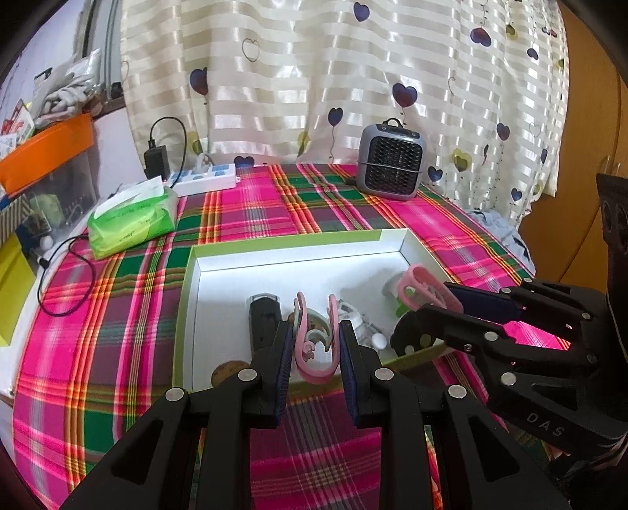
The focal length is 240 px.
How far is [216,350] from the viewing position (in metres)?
0.174

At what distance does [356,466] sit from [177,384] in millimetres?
128

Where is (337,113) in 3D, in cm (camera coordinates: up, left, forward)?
(33.1, -5.1, 44.5)

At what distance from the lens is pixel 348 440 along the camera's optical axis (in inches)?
5.19

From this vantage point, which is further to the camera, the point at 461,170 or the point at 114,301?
the point at 461,170

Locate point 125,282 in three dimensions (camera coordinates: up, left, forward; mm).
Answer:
(-19, 216, 214)

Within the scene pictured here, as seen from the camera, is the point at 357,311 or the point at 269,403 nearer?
the point at 269,403

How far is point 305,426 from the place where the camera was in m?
0.138

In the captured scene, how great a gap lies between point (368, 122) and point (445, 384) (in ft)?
1.778

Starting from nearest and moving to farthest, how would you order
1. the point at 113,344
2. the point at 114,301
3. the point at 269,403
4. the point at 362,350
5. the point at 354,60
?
1. the point at 269,403
2. the point at 362,350
3. the point at 113,344
4. the point at 114,301
5. the point at 354,60

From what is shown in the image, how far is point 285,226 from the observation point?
0.318 metres

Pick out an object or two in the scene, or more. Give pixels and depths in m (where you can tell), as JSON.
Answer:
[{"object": "green tissue pack", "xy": [131, 219], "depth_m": 0.251}, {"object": "grey mini heater", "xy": [392, 161], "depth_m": 0.367}, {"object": "black fob", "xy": [265, 321], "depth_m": 0.176}, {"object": "power strip", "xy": [206, 179], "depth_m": 0.378}, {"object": "pink clip", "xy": [314, 353]}]

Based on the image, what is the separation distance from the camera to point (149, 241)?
0.274m

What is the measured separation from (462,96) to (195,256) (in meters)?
0.727

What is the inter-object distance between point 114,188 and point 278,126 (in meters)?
0.417

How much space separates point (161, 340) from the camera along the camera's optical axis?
17.4 centimetres

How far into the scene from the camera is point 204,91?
348 millimetres

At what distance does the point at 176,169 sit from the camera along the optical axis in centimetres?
43.0
